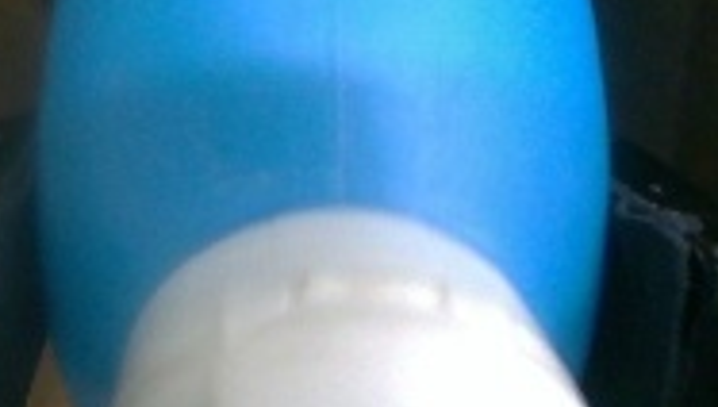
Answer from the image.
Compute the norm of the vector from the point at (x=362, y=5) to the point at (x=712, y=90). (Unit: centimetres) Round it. 4 centimetres.
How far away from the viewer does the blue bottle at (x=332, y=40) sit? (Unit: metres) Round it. 0.07 metres.
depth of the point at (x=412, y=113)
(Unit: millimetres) 72 millimetres.
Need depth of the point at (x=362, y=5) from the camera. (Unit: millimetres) 71 millimetres.
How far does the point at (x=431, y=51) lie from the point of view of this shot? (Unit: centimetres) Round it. 7 centimetres.
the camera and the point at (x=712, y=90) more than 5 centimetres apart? Yep.
